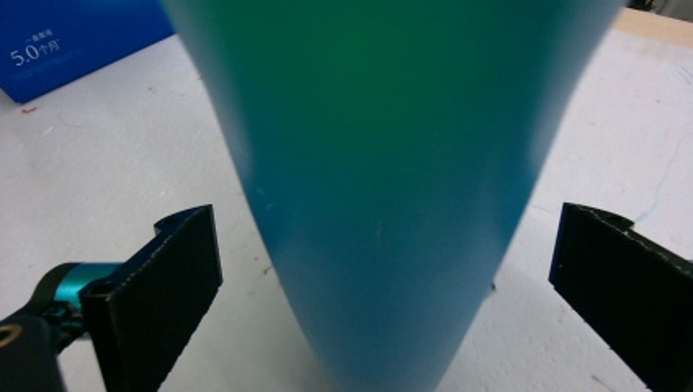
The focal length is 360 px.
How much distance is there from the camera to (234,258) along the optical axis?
0.178 meters

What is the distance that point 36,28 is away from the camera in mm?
256

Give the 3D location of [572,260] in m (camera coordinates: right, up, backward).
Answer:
(0.056, -0.016, -0.087)

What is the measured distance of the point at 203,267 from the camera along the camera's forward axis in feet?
0.297

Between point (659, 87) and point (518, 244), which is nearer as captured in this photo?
point (518, 244)

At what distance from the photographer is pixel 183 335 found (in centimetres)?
8.0

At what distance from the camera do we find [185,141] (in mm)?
232

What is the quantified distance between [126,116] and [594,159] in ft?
1.000

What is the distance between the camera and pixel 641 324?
6.9cm

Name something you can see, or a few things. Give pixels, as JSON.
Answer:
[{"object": "bottle", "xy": [384, 147]}]

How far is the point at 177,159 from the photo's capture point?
8.78 inches

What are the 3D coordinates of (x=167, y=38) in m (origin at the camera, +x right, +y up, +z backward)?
(-0.162, 0.145, -0.321)

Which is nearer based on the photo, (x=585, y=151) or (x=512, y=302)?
(x=512, y=302)

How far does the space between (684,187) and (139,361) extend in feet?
0.810

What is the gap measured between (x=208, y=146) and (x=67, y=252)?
0.095 metres

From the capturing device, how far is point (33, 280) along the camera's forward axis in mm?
178

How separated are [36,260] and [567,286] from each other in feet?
0.783

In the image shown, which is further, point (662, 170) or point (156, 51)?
point (156, 51)
